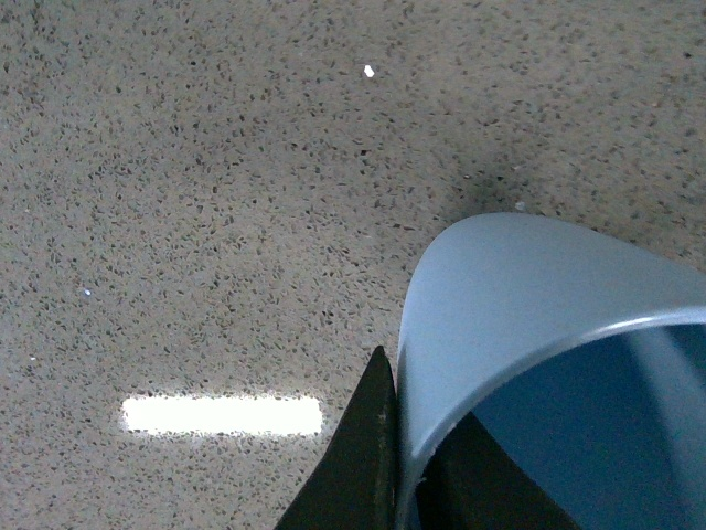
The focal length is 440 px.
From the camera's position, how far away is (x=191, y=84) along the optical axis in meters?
0.183

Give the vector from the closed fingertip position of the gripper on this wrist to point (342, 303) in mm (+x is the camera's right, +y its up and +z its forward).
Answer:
(-13, 8, 89)

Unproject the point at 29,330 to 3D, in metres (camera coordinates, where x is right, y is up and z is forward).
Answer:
(-0.156, -0.029, 0.210)

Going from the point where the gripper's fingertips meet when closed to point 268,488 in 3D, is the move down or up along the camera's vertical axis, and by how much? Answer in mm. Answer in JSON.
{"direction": "down", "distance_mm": 82}

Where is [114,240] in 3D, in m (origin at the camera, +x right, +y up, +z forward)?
(-0.107, 0.014, 0.197)

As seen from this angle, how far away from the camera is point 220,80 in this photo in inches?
7.14

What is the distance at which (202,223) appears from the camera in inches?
7.55

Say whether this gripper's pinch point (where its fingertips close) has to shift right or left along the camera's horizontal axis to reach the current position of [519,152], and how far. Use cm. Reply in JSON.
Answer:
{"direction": "right", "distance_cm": 5.7}

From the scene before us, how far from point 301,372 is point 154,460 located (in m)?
0.089

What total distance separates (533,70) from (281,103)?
99 mm

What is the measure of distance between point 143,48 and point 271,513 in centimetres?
21.7

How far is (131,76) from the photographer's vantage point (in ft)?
0.607

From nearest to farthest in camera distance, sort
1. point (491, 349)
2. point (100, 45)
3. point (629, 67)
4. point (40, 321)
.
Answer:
point (491, 349), point (629, 67), point (100, 45), point (40, 321)

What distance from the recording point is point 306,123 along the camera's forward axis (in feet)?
0.592

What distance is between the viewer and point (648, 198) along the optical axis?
16.9 centimetres

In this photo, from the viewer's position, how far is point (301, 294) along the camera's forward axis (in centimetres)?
19.2

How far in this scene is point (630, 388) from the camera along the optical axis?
11.4 cm

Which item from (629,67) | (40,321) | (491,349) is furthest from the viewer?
(40,321)

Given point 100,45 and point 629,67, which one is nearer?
point 629,67

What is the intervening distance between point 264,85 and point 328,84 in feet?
0.087

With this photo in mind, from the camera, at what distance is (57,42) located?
0.186 metres

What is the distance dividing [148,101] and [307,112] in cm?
6.9

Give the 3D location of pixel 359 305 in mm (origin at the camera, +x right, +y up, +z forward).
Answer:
(3, -15, 190)

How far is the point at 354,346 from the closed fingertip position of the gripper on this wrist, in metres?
0.092

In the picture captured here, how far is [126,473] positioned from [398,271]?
0.552 feet

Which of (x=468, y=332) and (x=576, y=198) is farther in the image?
(x=576, y=198)
